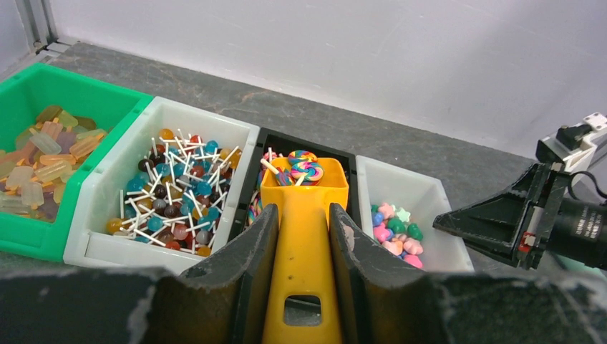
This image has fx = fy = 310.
additional distance the point at x=258, y=40 beyond the point at x=96, y=178	30 centimeters.
distance from camera to the point at x=331, y=232	12 centimeters.
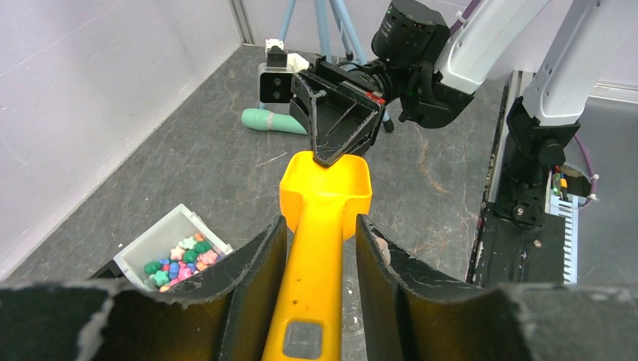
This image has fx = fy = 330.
additional distance the point at x=183, y=89 beyond the point at x=447, y=122	42 centimeters.
distance from camera to the point at x=482, y=116	66 centimeters.
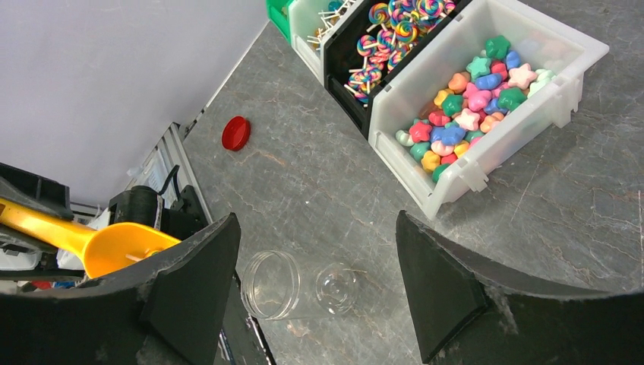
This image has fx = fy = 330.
distance from camera to the point at x=184, y=109	76 centimeters.
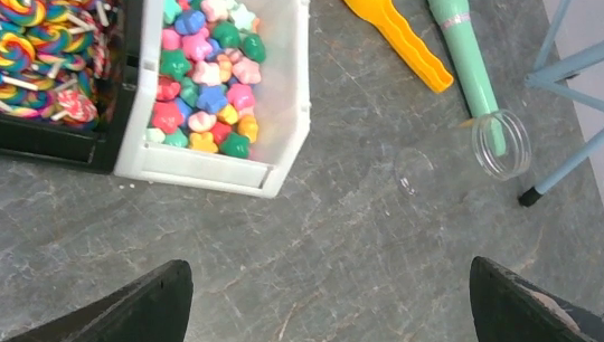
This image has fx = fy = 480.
distance from camera to the point at x=289, y=304	40 centimeters.
